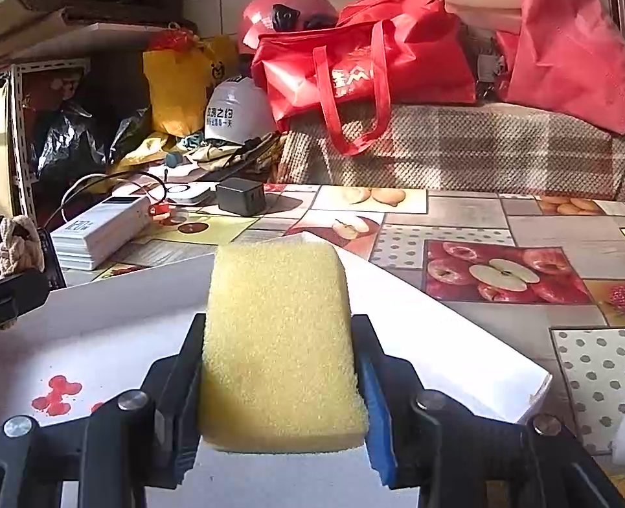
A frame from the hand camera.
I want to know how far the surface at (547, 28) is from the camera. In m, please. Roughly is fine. Around 0.48 metres.
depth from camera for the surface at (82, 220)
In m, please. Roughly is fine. That's 0.40 metres.
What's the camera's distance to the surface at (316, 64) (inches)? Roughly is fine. 25 inches, roughly.
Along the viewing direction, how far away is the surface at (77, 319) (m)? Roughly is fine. About 0.27 metres.
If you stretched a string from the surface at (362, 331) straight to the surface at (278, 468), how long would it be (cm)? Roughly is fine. I get 11 centimetres.
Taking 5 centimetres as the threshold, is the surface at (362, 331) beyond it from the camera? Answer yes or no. yes
